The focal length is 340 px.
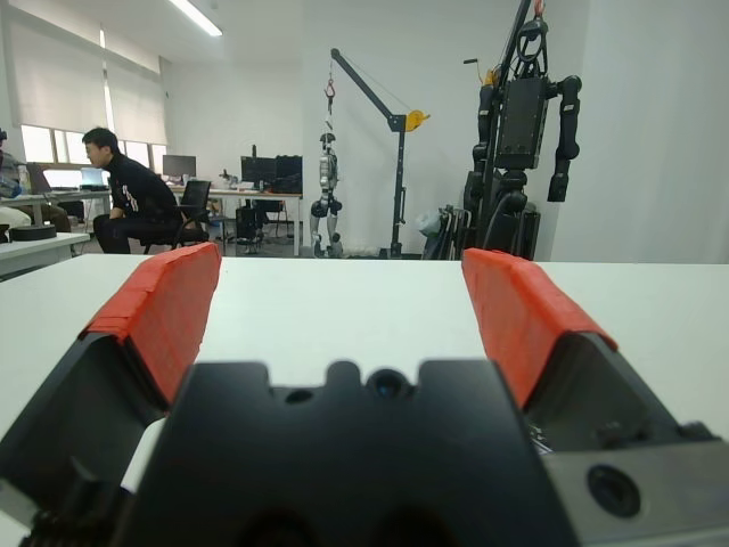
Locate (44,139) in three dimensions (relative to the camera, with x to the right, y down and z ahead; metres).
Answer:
(-2.756, -1.362, 3.116)

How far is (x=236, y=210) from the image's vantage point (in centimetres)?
364.9

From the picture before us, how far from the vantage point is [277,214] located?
3.754 meters

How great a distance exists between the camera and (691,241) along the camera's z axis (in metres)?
2.419

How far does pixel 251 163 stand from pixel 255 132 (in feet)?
3.135

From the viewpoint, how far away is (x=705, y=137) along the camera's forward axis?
222.8cm

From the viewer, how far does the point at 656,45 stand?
2142 millimetres

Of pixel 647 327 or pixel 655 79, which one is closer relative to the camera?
pixel 647 327

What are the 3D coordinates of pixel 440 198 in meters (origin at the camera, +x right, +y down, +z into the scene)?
(0.851, -0.767, 2.991)

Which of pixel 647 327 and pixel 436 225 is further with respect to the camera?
pixel 436 225

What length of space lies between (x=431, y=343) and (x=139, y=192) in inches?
103.40

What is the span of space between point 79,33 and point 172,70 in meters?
0.909

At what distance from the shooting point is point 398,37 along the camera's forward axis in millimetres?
2697

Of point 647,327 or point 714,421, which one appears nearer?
point 714,421

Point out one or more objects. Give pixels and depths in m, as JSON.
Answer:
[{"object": "seated person", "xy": [131, 205], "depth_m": 2.413}]

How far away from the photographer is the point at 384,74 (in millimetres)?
2795

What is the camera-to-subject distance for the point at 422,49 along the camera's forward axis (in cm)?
270.2

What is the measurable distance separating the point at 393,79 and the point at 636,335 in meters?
2.985
